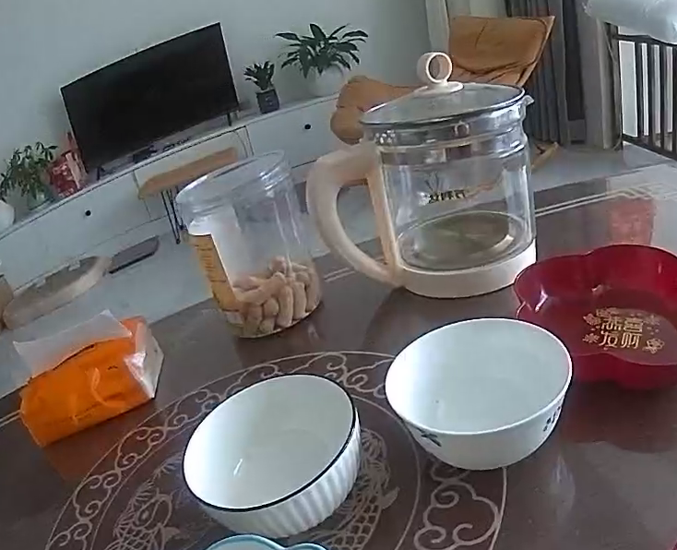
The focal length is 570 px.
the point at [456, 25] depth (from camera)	245.4 cm.
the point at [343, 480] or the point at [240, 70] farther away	The point at [240, 70].
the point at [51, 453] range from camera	49.5 cm.
